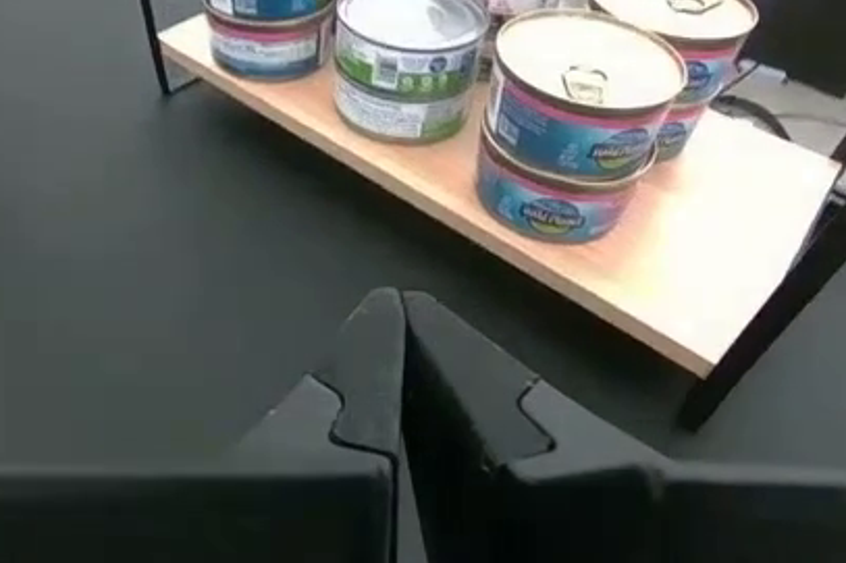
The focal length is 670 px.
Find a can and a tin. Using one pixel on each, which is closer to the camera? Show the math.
Can: pixel (589, 71), depth ≈ 29.9 cm
Tin: pixel (672, 1), depth ≈ 35.6 cm
Compare the depths: 29.9 < 35.6
Closer: can
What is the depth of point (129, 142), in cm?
45.6
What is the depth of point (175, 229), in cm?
39.7
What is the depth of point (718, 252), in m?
0.334
